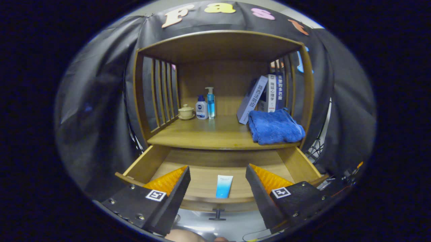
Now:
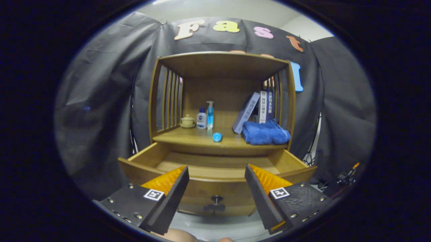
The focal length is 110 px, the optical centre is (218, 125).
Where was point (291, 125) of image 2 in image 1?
[307, 120]
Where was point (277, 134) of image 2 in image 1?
[291, 131]
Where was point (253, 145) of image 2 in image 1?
[261, 145]
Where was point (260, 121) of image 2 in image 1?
[269, 110]
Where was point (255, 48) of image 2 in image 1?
[256, 28]
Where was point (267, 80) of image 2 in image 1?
[275, 61]
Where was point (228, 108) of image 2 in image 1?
[231, 94]
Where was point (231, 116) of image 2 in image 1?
[235, 102]
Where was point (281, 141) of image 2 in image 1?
[295, 139]
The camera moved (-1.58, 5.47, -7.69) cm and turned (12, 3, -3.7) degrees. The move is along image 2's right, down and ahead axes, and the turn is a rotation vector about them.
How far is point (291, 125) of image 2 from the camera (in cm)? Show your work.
Same point in image 1: (307, 120)
Lens distortion: too large to triangulate
Estimated depth ≈ 34.1 cm
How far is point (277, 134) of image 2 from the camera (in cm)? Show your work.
Same point in image 1: (291, 131)
Lens distortion: too large to triangulate
Estimated depth ≈ 34.5 cm
